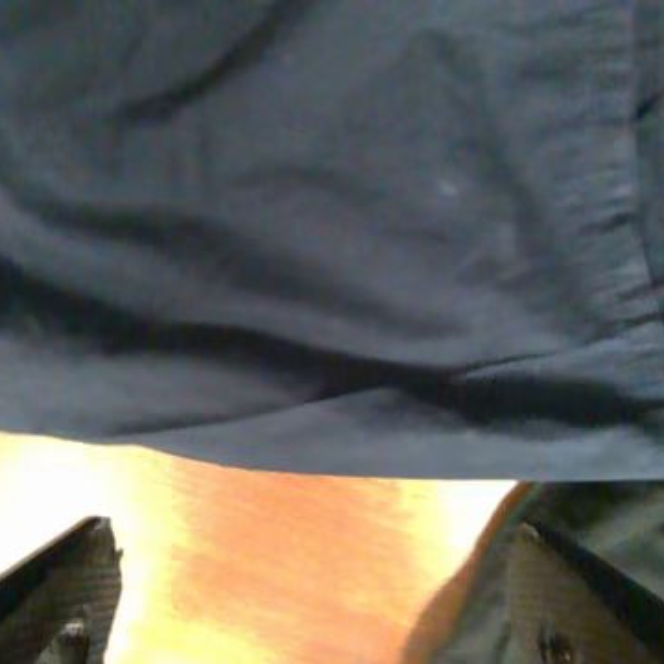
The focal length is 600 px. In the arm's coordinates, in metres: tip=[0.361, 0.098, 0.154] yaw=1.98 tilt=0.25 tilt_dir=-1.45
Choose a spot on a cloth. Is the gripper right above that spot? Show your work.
Cloth: at (255, 233)
Spot straight below the gripper: (412, 279)
Error right in the picture ≈ -0.067 m
Error up in the picture ≈ 0.015 m
Picture right, in the arm's axes = (cos(yaw), sin(yaw)) = (cos(1.98), sin(1.98)) = (-0.398, 0.917)
Picture up, in the arm's axes = (-sin(yaw), cos(yaw)) = (-0.917, -0.398)
Move = error right · picture right + error up · picture up = -0.067 · (-0.398, 0.917) + 0.015 · (-0.917, -0.398) = (0.013, -0.067) m
Goal = tip + move = (0.361, 0.098) + (0.013, -0.067) = (0.374, 0.031) m
Distance to move = √(0.013² + (-0.067)²) = 0.068 m
Lined up (within 0.02 m)? 0.068 ≥ 0.02, so no
